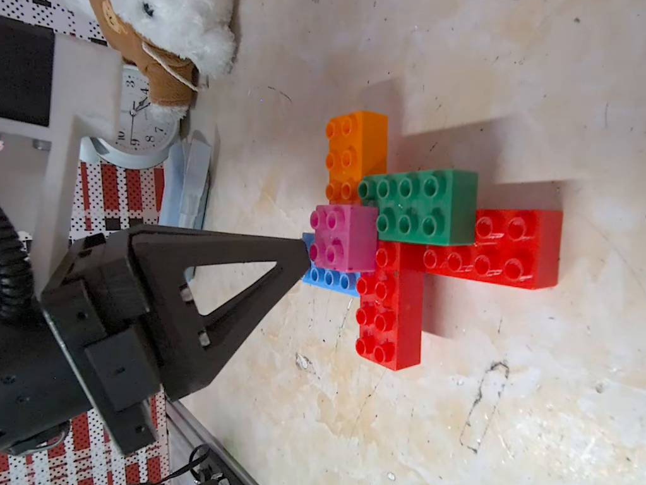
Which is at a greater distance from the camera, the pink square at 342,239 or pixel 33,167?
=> The pink square at 342,239 is the more distant one.
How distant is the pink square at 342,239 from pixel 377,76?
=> Around 117 millimetres.
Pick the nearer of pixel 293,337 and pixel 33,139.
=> The closer one is pixel 33,139.
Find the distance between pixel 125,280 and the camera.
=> Pixel 125,280 sits about 159 millimetres away.
